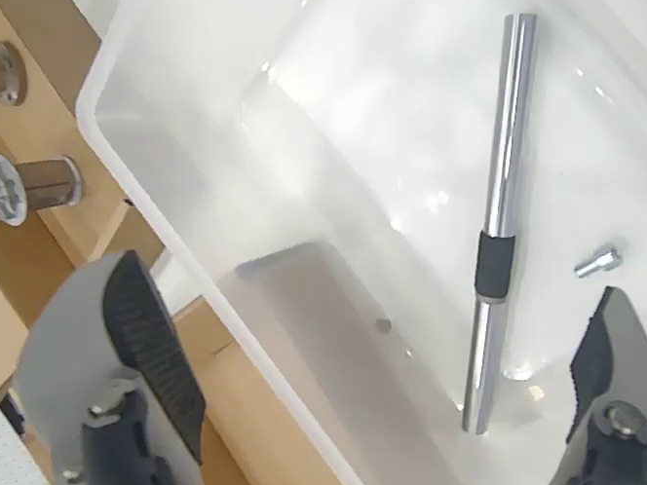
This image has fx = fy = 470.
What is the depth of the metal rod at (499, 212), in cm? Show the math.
True size ~ 22.5 cm
Endpoints: (476, 433), (521, 12)
Size in pixels = sqrt((521 - 476)**2 + (433 - 12)**2) = 423 px
Depth = focal length * true size / size in pixels = 470 * 22.5 / 423 = 25.0 cm
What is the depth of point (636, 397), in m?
0.090
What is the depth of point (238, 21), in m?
0.273
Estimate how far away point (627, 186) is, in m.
0.212
